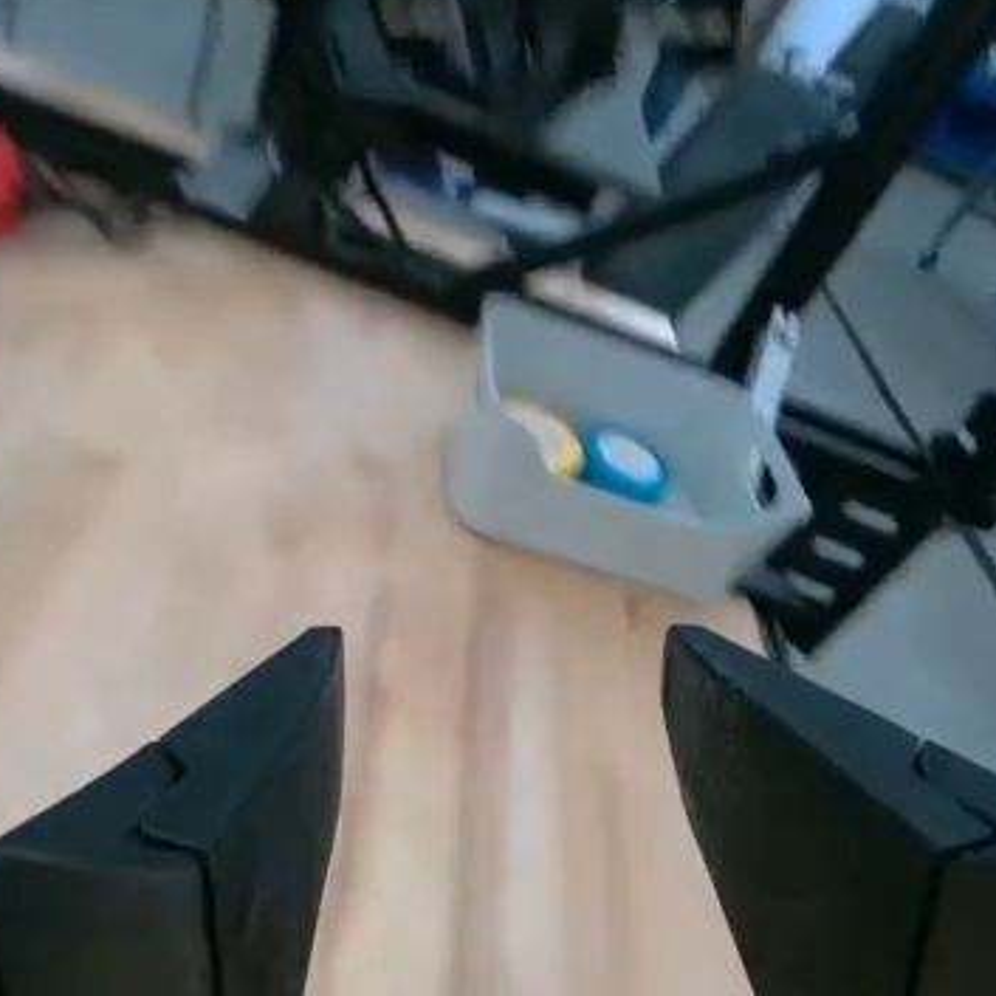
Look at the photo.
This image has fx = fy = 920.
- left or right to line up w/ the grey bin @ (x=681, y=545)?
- Right.
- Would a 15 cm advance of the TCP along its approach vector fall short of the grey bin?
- Yes.
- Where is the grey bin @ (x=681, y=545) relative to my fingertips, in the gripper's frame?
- 13.6 cm to the right, 14.4 cm down, 37.4 cm forward.
